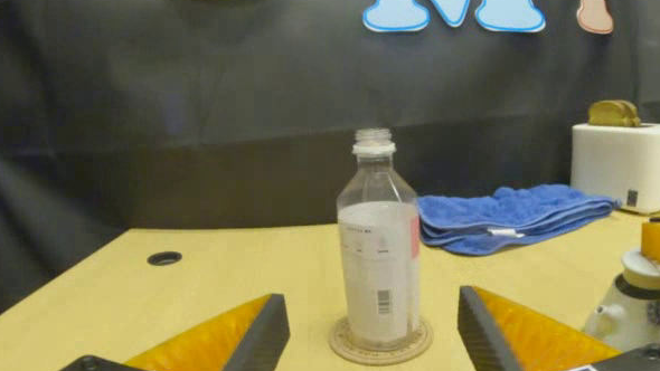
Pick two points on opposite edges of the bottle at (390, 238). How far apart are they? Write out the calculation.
Actual span ≈ 5.9 cm
Edges: (340, 241), (418, 237)
Span in pixels = √((418 - 340)² + (241 - 237)²) = 78 px
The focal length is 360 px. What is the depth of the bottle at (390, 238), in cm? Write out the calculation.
Depth = focal length · actual span / span in pixels = 360 · 5.9 / 78 = 27.2 cm
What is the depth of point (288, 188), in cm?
60.8
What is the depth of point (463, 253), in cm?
47.2
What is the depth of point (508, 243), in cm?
46.8
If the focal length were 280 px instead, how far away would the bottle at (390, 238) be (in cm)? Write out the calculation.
Depth = focal length · actual span / span in pixels = 280 · 5.9 / 78 = 21.2 cm
